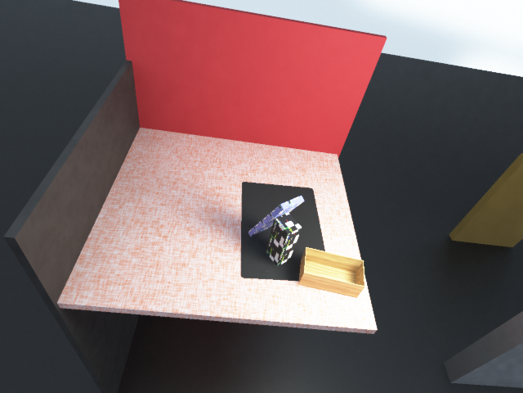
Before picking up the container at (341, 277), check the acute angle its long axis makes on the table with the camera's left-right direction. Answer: 9 deg.
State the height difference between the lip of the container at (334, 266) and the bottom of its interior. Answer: 6 cm.
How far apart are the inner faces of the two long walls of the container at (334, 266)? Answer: 9 cm.
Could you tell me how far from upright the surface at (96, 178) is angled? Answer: 0 deg.
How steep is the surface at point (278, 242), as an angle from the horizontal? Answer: 90 deg.
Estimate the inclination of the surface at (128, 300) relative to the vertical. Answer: 90 deg.
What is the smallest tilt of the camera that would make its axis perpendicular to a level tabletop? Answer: 45 deg.
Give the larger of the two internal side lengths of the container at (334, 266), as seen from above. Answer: 17 cm.
